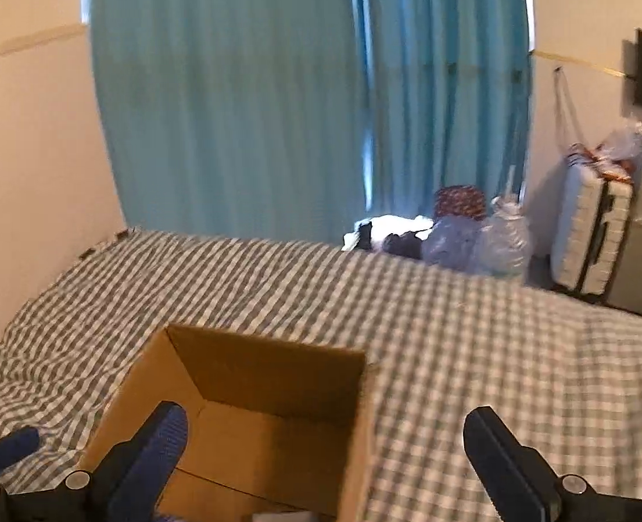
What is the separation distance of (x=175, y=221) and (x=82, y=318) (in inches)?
19.99

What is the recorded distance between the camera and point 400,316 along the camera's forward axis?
0.395m

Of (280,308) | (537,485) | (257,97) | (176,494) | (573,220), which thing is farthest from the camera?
(573,220)

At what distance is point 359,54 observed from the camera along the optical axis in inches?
69.52

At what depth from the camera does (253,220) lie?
4.038 ft

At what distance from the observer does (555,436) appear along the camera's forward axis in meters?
0.246

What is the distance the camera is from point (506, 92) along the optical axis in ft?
5.275

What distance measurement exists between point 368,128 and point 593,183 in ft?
4.175

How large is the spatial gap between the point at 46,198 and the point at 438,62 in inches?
75.05

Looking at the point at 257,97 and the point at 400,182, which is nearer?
the point at 257,97

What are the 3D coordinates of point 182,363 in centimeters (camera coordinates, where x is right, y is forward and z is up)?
(-13.1, 31.0, -9.4)

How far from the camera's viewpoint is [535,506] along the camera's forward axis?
0.056 meters

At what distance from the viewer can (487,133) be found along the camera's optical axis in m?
1.786

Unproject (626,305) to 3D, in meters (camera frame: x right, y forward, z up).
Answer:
(1.479, 1.264, -0.158)

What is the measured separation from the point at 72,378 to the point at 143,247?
32.1 cm

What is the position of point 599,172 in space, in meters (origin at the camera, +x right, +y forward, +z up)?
(1.180, 1.166, 0.423)

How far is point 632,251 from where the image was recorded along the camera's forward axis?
117.6 cm

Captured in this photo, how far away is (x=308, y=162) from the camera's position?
1.491 metres

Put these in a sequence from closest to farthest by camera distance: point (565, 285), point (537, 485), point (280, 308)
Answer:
point (537, 485) < point (280, 308) < point (565, 285)

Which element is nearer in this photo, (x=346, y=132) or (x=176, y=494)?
(x=176, y=494)

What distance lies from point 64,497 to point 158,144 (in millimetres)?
933

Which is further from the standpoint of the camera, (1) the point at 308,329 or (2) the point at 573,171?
(2) the point at 573,171

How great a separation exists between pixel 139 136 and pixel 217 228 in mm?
398
